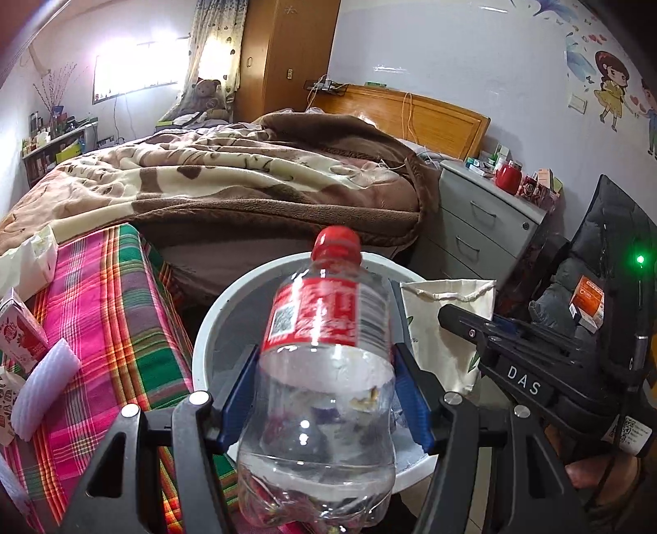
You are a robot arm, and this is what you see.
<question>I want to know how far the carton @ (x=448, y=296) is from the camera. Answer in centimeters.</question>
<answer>17 centimeters</answer>
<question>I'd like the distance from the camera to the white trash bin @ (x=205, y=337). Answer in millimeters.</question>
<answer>187 millimeters</answer>
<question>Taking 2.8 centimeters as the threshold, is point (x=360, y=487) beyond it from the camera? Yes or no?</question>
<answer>yes</answer>
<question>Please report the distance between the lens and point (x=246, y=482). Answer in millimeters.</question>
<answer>65 millimeters</answer>
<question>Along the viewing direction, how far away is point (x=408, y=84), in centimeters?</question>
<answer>110 centimeters</answer>
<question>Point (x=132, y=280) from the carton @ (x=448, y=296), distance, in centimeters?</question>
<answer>32 centimeters</answer>
